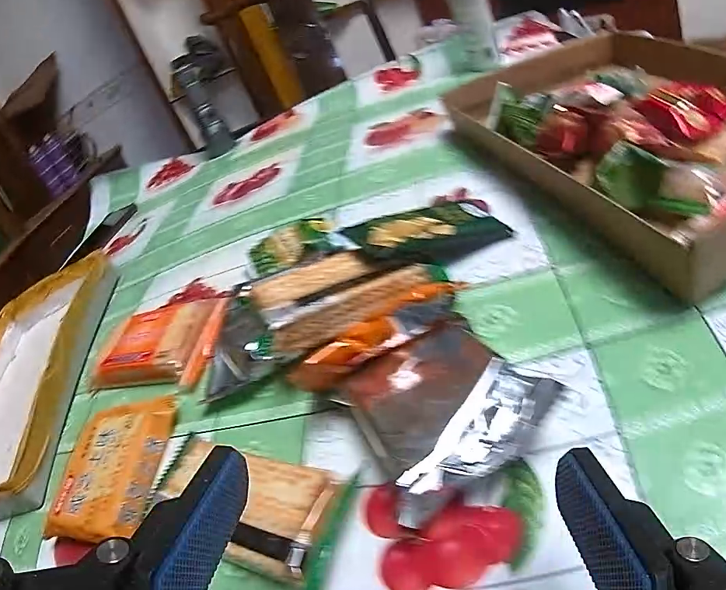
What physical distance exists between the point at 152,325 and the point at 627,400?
0.980ft

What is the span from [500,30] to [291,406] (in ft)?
1.859

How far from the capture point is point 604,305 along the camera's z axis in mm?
208

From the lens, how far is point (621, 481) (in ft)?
0.472

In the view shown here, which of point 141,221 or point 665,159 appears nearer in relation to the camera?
point 665,159

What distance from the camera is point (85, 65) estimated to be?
1.525 metres

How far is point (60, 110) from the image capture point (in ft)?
5.303

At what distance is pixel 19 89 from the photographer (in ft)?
4.601

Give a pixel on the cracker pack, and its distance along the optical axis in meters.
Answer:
(270, 513), 0.171 meters

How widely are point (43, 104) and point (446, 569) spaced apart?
206.4 cm

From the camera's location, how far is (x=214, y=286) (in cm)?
36.7

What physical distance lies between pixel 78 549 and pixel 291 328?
18.7cm

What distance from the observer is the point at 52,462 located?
0.280m

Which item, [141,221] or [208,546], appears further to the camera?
[141,221]

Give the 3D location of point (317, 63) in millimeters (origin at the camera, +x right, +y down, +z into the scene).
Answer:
(-128, -611, 1158)

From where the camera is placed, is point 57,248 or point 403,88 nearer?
point 403,88

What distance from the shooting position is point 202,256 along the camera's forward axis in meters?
0.421

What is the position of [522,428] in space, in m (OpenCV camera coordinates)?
(0.054, 0.046, 0.153)

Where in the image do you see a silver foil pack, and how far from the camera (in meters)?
[449, 412], 0.169 meters
